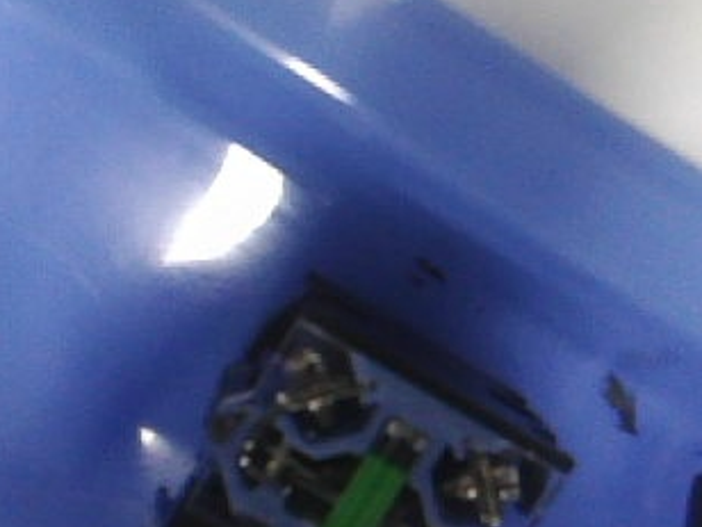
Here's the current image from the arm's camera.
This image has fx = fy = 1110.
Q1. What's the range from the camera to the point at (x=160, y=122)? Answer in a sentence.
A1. Its depth is about 0.148 m.

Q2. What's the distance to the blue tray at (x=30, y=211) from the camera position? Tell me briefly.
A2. 0.149 m.

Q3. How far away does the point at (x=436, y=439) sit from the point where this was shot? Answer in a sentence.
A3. Its depth is about 0.124 m.

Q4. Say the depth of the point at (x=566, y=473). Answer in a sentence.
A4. Its depth is about 0.127 m.

